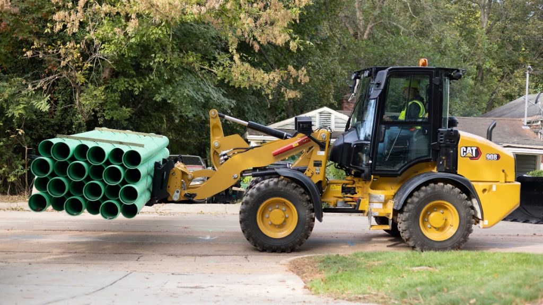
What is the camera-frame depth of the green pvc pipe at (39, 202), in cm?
949.2
